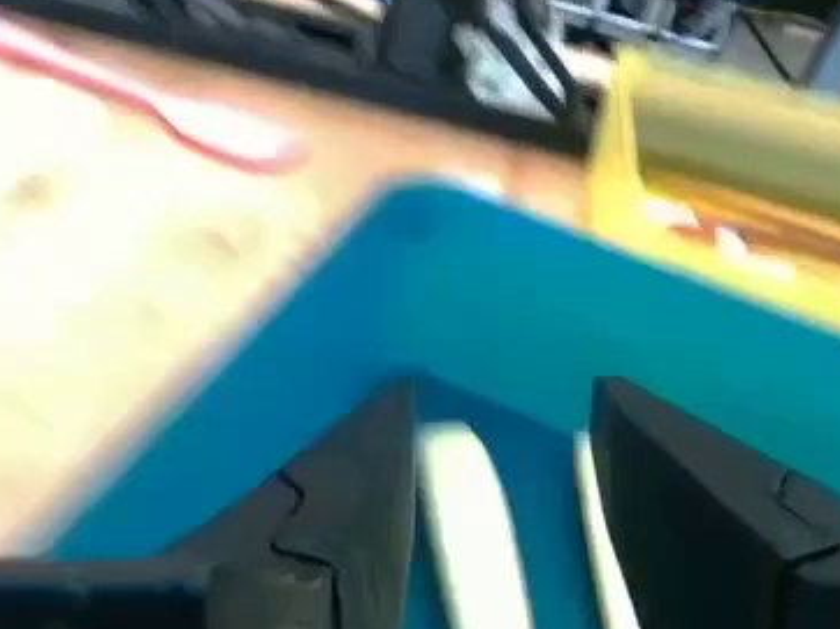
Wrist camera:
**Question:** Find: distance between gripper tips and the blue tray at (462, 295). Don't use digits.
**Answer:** Thirteen centimetres

